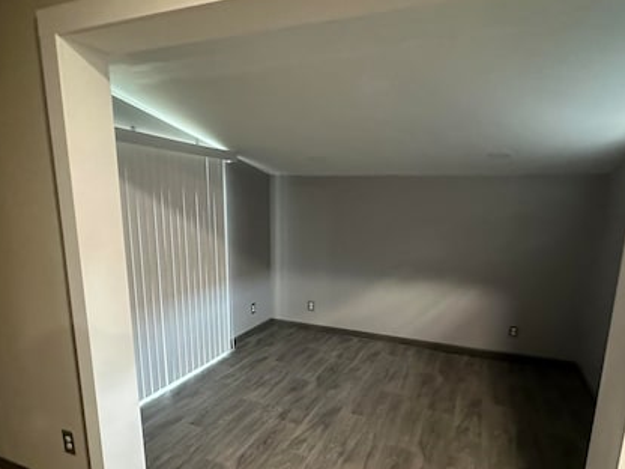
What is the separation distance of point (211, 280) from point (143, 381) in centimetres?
108

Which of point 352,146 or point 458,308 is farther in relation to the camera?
point 458,308

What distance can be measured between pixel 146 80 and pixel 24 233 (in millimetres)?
1200

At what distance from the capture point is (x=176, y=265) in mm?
3059

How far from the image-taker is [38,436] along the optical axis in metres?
1.72

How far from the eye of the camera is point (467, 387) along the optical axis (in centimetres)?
291

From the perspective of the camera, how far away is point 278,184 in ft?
14.5

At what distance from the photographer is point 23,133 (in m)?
1.53

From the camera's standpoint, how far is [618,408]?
0.85 meters

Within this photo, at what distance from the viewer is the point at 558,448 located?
2106mm

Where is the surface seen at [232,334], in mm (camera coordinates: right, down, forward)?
(-834, 1074, 3737)

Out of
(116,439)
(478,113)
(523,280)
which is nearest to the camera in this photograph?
(116,439)

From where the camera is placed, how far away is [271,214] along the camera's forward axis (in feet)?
14.5

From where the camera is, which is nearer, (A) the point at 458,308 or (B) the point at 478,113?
(B) the point at 478,113

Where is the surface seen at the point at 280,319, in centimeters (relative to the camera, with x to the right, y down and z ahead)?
(-40, 112, 455)

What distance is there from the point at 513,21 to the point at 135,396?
2243mm

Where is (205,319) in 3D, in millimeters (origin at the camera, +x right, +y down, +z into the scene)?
(-1000, 822, 3373)

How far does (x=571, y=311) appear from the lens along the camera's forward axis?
327 cm

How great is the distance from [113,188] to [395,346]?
125 inches

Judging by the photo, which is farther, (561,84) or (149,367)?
(149,367)

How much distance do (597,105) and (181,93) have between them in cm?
240

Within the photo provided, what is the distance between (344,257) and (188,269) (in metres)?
1.76

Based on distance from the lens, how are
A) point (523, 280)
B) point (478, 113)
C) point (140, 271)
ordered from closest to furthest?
point (478, 113)
point (140, 271)
point (523, 280)
